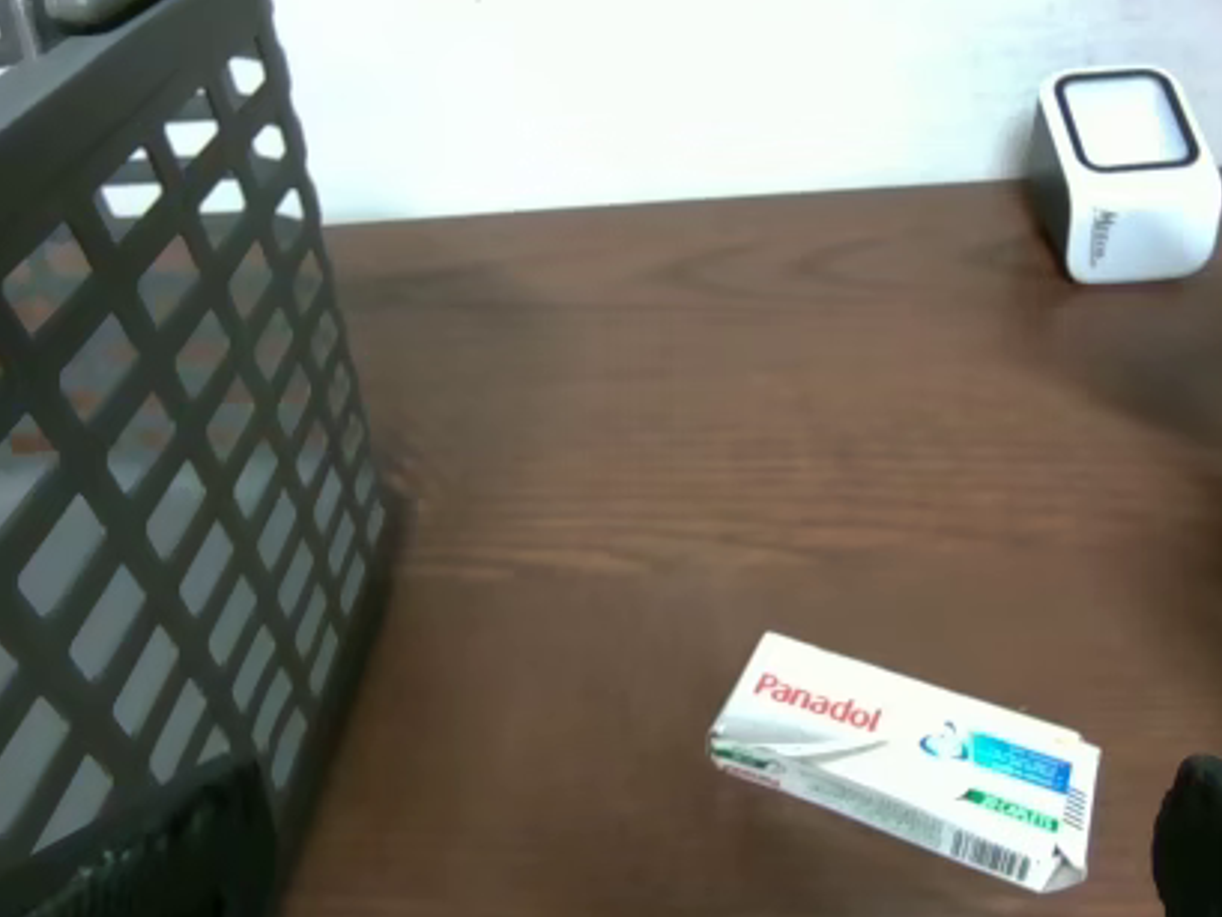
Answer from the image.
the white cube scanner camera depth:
21.4 inches
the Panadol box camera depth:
12.9 inches
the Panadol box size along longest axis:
5.0 inches
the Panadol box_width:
2.1 inches
